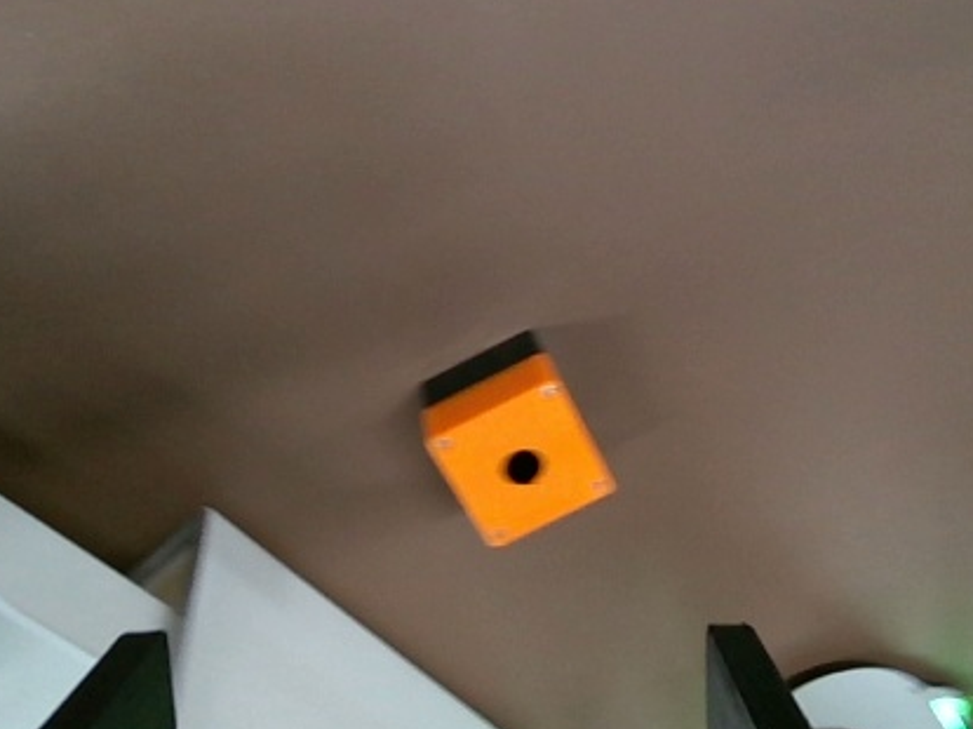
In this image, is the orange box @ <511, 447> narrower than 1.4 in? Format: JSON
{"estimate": false}
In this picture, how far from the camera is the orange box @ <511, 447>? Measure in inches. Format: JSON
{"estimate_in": 18.2}
